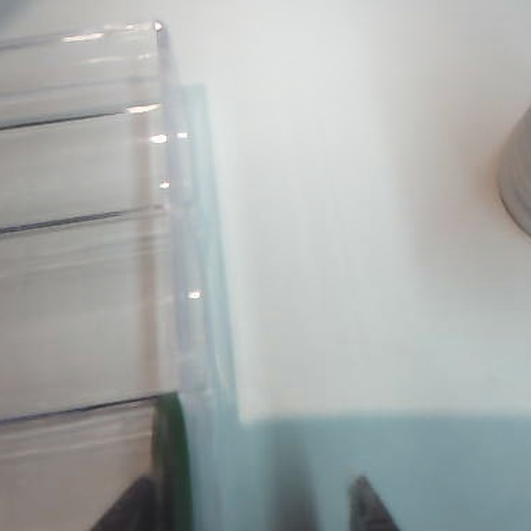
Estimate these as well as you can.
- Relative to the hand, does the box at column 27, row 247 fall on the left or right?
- left
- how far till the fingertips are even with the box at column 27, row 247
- roughly 60 mm
